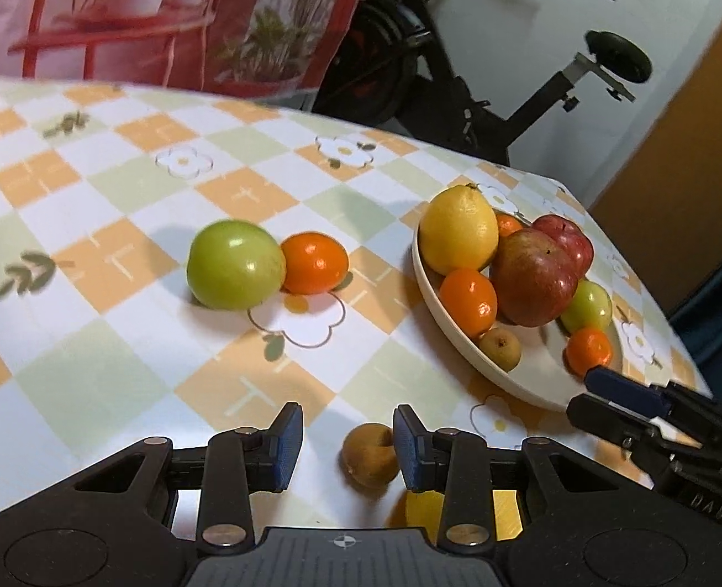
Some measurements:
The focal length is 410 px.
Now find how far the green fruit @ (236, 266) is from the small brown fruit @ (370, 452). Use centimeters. 10 cm.
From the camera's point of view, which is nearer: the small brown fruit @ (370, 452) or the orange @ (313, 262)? The small brown fruit.
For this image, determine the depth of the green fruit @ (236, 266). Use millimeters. 180 mm.
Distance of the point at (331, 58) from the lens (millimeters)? 1141 mm.
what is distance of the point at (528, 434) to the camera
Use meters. 0.23 m.
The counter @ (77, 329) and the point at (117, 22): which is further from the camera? The point at (117, 22).
